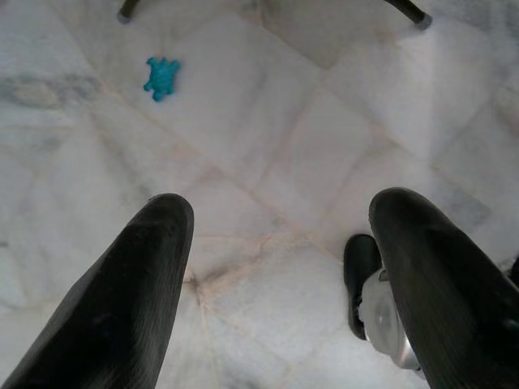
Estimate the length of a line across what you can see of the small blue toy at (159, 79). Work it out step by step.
Actual span ≈ 9.1 cm
Edges: (155, 100), (164, 58)
Apparent span = sqrt((164 - 155)^2 + (100 - 58)^2) = 43 px
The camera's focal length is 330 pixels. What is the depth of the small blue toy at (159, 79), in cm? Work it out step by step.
Depth = focal length * actual span / apparent span = 330 * 9.1 / 43 = 69.8 cm
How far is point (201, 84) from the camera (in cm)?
69.0
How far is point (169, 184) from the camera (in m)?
0.690
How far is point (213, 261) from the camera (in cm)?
67.2
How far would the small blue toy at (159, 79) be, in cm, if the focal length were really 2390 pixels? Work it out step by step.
Depth = focal length * actual span / apparent span = 2390 * 9.1 / 43 = 505.8 cm
